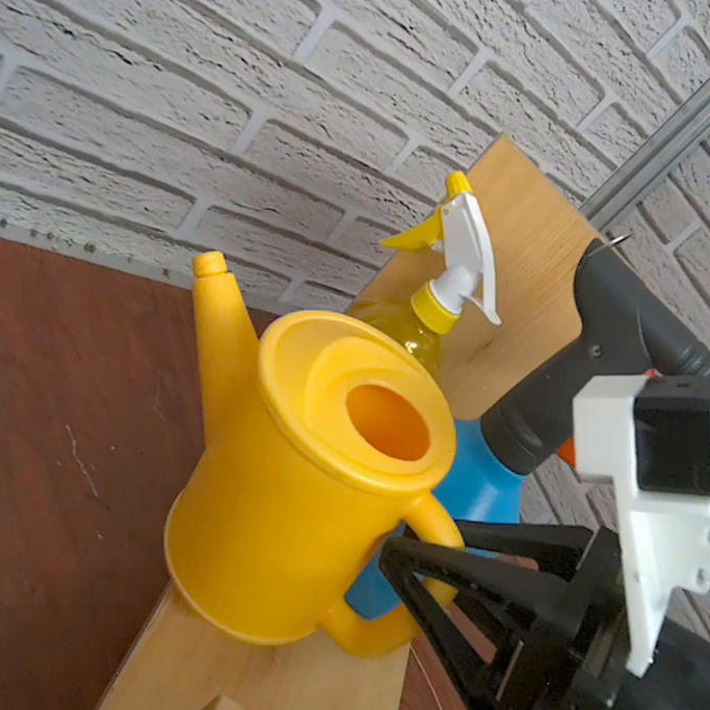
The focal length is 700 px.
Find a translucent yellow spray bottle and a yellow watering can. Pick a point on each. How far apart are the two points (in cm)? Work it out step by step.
Translucent yellow spray bottle: at (418, 318), depth ≈ 45.0 cm
Yellow watering can: at (329, 453), depth ≈ 26.8 cm
Gap across the image ≈ 6.8 cm
Depth gap = 45.0 - 26.8 = 18.2 cm
Distance = √(gap across the image² + depth gap²) = √(6.8² + 18.2²) = 19.4 cm
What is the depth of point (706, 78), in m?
0.758
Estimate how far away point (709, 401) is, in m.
0.212
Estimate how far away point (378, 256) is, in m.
0.762
